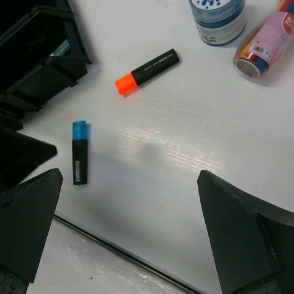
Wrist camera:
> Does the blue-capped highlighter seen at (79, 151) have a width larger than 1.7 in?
Nope
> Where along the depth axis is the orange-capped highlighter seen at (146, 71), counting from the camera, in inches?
14.2 in
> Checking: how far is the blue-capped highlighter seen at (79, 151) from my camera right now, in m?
0.385 m
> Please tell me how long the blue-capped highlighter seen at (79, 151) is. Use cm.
10.4 cm
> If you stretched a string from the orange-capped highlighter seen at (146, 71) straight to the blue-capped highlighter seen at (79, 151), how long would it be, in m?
0.164 m
